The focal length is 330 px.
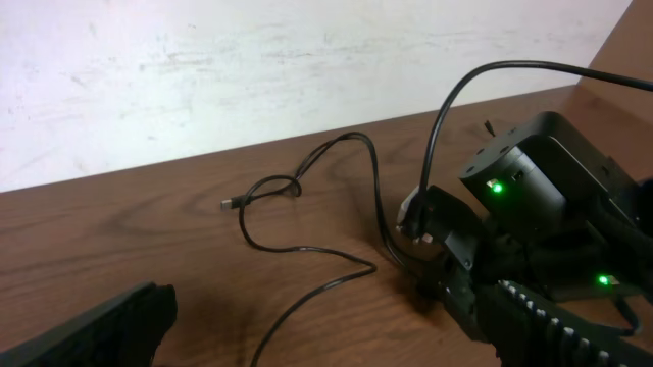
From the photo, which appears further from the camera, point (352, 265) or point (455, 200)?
point (352, 265)

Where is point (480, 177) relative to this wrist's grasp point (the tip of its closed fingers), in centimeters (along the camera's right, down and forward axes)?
(9.9, -3.8, 11.9)

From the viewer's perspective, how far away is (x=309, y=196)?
47.4 cm

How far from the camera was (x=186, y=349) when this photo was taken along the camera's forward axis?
31.1 cm

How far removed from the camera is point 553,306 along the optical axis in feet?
0.250

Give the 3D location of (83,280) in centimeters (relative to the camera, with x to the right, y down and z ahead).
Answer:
(-26.0, 10.2, 34.7)

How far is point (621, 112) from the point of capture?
0.804m

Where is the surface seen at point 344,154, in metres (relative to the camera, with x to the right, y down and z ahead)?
(0.025, -0.050, 0.554)

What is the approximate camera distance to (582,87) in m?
0.888

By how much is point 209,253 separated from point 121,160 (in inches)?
7.95

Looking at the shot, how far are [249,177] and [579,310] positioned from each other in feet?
1.488

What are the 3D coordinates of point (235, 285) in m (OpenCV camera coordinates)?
(-0.103, 0.112, 0.362)

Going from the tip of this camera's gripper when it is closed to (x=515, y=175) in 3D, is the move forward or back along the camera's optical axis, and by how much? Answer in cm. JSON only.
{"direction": "forward", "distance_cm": 10.8}

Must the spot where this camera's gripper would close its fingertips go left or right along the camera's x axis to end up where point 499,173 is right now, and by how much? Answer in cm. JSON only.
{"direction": "right", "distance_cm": 10.7}

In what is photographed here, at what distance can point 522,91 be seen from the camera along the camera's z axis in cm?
79.9

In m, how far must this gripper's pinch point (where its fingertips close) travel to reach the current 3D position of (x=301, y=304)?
0.280

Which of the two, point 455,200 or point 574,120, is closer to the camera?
point 455,200

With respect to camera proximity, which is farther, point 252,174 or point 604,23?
point 604,23

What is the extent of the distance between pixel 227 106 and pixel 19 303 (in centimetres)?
31.7

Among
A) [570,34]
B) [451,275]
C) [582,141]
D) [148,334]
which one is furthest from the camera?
[570,34]

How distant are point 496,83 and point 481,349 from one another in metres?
0.593

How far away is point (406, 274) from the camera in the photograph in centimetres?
39.8

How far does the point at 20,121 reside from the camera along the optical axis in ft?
1.236

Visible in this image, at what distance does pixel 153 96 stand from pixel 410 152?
403 mm

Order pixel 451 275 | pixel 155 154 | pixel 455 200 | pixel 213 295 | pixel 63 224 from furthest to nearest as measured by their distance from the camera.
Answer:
pixel 155 154
pixel 63 224
pixel 213 295
pixel 455 200
pixel 451 275

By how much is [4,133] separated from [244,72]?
11.17 inches

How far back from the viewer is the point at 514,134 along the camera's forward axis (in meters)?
0.219
